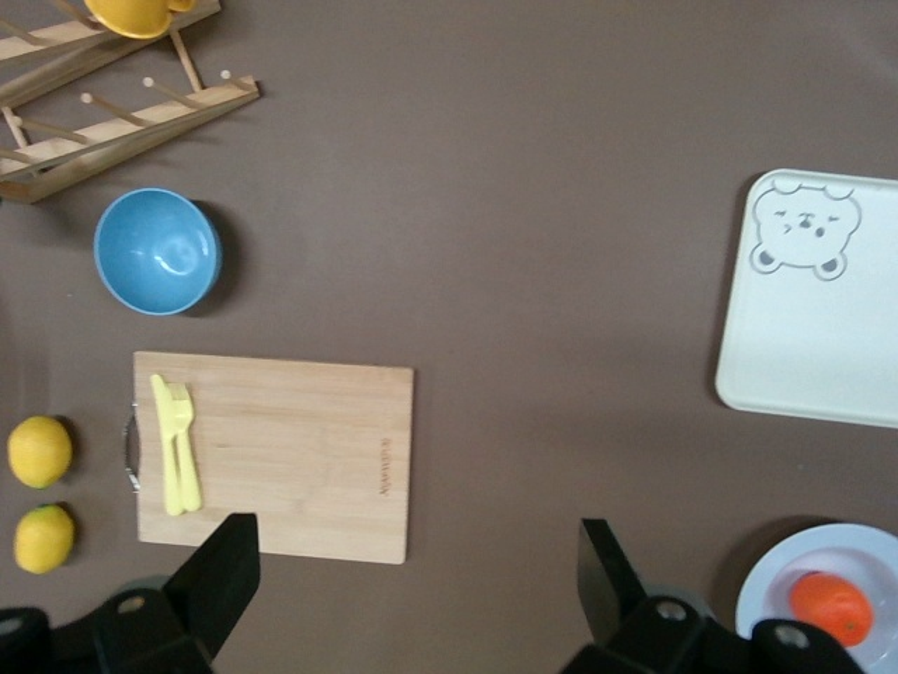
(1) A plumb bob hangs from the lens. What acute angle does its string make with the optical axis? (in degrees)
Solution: 7
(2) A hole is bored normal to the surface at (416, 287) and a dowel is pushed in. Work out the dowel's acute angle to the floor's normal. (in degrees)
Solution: 0
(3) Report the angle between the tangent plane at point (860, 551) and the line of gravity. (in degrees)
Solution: 70
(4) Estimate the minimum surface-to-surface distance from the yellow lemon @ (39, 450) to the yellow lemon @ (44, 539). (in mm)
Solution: 34
